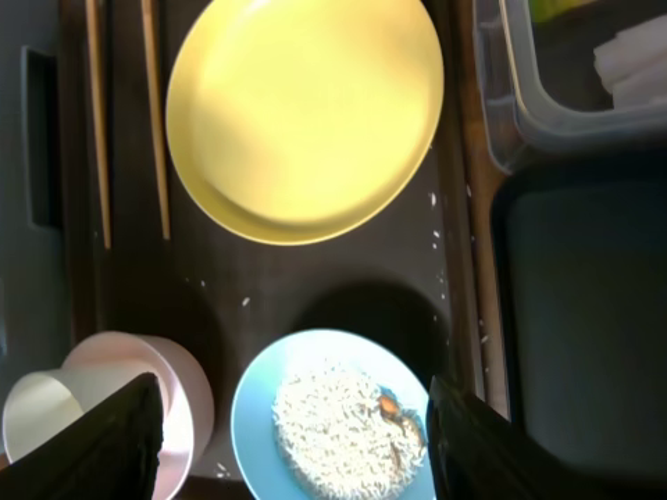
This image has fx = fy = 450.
Along the approach direction, how far must the gripper still advance to reach the bowl at column 313, row 346, in inches? Leave out the unit.
6.3
How far is it from the fingertips to the black tray at column 616, row 224, in inches? Leave out the unit.
8.9
Give the horizontal offset in the image from the fingertips to the bowl at column 313, row 346. [inches] Leave out the unit. Count right as positive.
+0.6
